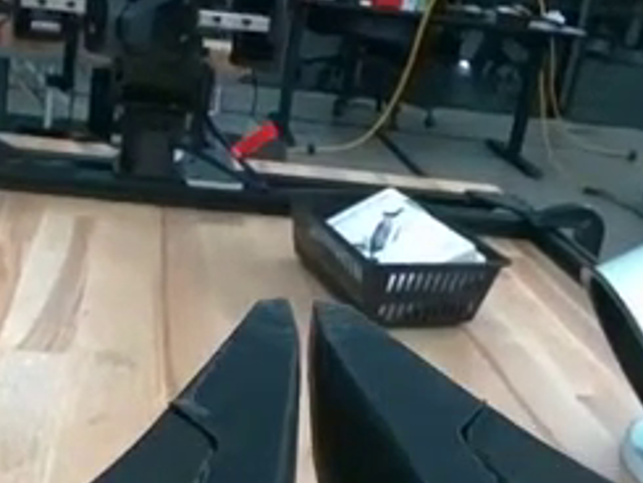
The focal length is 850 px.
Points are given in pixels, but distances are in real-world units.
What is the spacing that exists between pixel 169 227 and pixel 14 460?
1.118ft

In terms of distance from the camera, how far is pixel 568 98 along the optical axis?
4688 mm

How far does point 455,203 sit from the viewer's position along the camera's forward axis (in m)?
0.860

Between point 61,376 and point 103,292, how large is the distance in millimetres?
112

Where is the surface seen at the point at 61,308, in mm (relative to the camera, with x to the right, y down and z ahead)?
(-167, 43, 537)

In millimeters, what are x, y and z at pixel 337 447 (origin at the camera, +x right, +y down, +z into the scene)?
(1, 22, 93)

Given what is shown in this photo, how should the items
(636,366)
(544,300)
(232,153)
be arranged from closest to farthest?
(636,366) → (544,300) → (232,153)

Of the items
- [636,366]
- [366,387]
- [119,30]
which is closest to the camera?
[366,387]

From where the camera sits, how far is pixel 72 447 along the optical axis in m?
0.405

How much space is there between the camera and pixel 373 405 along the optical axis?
0.262ft

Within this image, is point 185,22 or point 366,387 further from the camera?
point 185,22

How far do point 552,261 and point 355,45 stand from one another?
355.4 cm

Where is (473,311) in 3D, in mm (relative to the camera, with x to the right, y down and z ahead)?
(105, 48, 621)

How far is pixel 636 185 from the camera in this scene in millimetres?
4157

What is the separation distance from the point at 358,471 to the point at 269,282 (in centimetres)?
55.5

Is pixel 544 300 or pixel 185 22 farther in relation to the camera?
pixel 544 300

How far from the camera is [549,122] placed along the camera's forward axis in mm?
4693

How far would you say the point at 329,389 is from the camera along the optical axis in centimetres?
9.4

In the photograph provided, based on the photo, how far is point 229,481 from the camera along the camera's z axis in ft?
0.209

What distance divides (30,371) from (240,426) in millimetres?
420

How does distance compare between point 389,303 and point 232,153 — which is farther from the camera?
point 232,153

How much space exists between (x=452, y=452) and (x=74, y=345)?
0.457 meters

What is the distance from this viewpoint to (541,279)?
0.739 m
